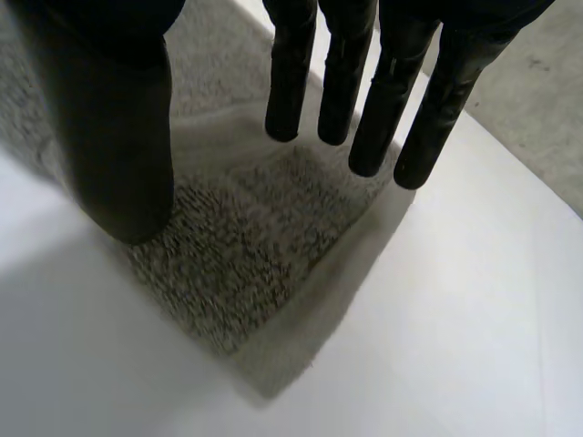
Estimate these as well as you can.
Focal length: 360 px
Operator: Which one is closer to the lens, pixel (16, 355) or pixel (75, 241), in this image? Reply in plain English.
Robot: Comparing how far pixel (16, 355) and pixel (75, 241) are from the camera, the nearer is pixel (16, 355).
Operator: does the camera sit more than 50 cm from pixel (432, 201)
Robot: no
Operator: Tell me the distance from the camera to pixel (388, 362). Answer in centimeters. Reply in plain English.
Robot: The distance from the camera to pixel (388, 362) is 16.2 cm.
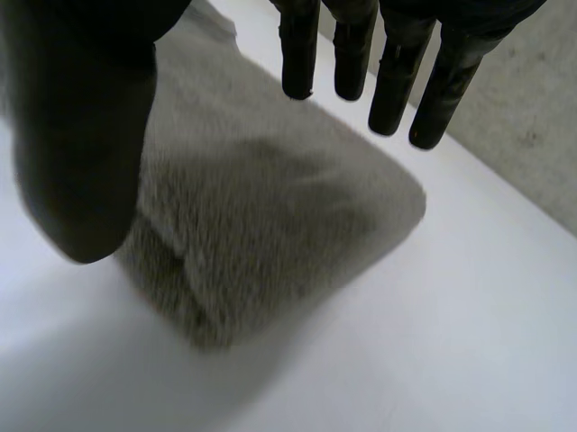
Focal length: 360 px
Operator: Which one is closer to the lens, pixel (470, 287) or pixel (512, 255), in this image? Reply in plain English.
Robot: Comparing how far pixel (470, 287) and pixel (512, 255) are from the camera, the nearer is pixel (470, 287).
Operator: does the camera sit more than 46 cm from pixel (432, 294)
Robot: no
Operator: Tell me the distance from the camera to pixel (423, 179). Answer in centimeters. Reply in plain English.
Robot: The distance from the camera to pixel (423, 179) is 44.5 cm.
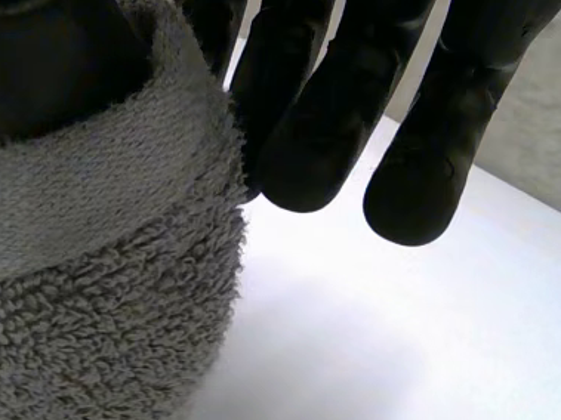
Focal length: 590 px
Operator: Which one is closer to the lens, pixel (536, 110) or pixel (376, 364), in this image? Reply in plain English.
Robot: Comparing how far pixel (536, 110) and pixel (376, 364) are from the camera, the nearer is pixel (376, 364).
Operator: does the camera sit more than 17 cm from pixel (406, 363)
Robot: yes
Operator: Tell me the distance from the camera to pixel (277, 361). Answer in centimeters. Reply in plain English.
Robot: The distance from the camera to pixel (277, 361) is 22.8 cm.
